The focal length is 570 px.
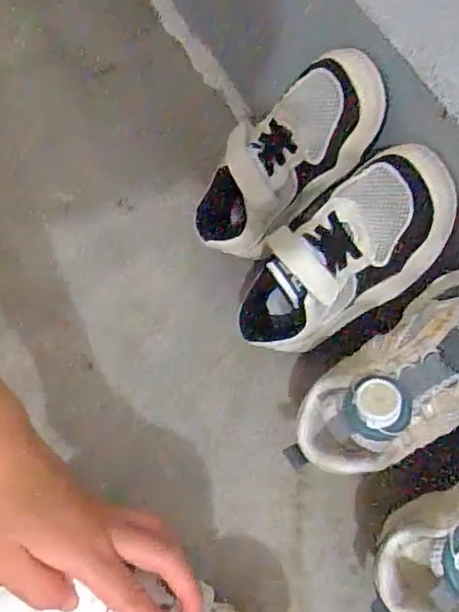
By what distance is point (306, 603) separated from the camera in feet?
1.378

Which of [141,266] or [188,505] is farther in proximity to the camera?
[141,266]

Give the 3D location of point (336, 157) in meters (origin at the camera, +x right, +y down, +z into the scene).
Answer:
(0.080, -0.111, 0.440)

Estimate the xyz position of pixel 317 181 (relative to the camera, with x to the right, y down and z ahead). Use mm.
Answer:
(68, -95, 449)

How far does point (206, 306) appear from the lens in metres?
0.501

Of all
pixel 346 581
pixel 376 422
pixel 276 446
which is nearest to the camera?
pixel 376 422

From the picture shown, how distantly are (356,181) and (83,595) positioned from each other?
1.025 feet

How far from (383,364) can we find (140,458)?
8.53 inches

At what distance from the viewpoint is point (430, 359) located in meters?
0.364

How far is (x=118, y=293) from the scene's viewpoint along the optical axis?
1.659 ft

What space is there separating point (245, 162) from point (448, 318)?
192mm

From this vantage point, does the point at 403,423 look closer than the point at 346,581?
Yes

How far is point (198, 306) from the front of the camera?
50.2cm

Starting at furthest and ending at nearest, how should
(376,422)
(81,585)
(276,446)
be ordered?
1. (276,446)
2. (376,422)
3. (81,585)

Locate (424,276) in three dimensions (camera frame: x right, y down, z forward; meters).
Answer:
(0.139, -0.021, 0.415)

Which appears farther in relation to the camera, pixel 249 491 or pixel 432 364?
pixel 249 491

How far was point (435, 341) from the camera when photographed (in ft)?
1.205

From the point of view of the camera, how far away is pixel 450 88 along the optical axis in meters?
0.368

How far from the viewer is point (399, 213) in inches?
15.26

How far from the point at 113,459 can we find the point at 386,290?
256 millimetres

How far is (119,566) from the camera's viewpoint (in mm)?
316

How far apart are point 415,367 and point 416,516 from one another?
3.80 inches

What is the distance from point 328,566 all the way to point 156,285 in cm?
27.0
